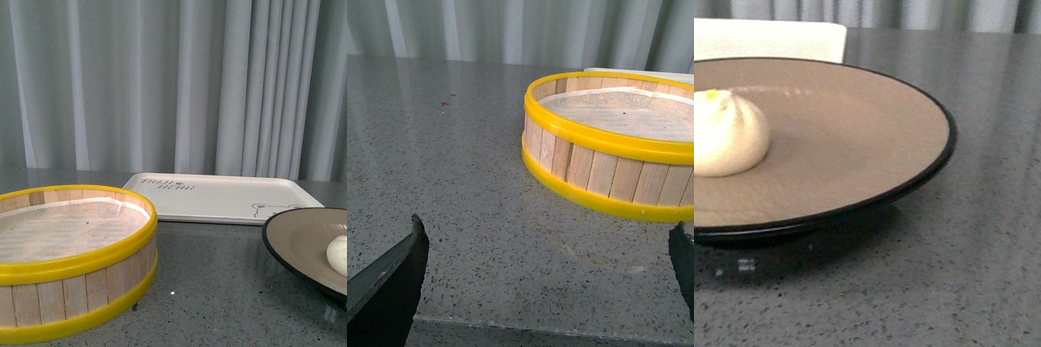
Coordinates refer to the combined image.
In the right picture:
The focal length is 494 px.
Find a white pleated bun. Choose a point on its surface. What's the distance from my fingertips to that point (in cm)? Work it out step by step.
Where the fingertips would meet: at (864, 306), depth ≈ 10.0 cm
White pleated bun: at (715, 135), depth ≈ 24.4 cm
Ahead = object depth - fingertip depth = 24.4 - 10.0 = 14.4 cm
Right of the fingertips ≈ -6.3 cm
Down from the fingertips ≈ -5.3 cm
Total distance = √(ahead² + right² + down²) = √(14.4² + (-6.3)² + (-5.3)²) = 16.6 cm
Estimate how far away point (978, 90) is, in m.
0.46
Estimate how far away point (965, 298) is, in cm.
21.5
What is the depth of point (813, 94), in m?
0.33
